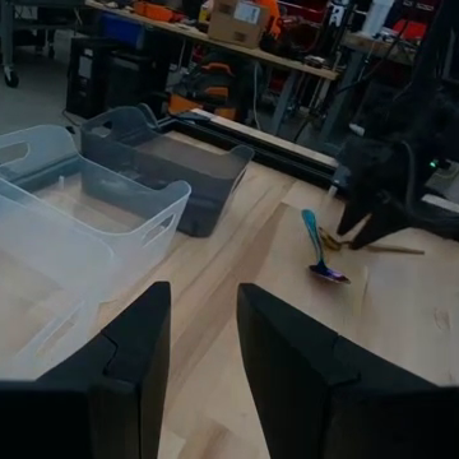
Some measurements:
Query: Along the approach direction, how far must the gripper still advance to reach the teal-handled iridescent spoon near (319, 269) in centimetres?
Result: Roughly 32.8cm
Query: How far is the teal-handled iridescent spoon near (319, 269) laterally from where the fingertips are in centimetres?
Result: 15.6cm right
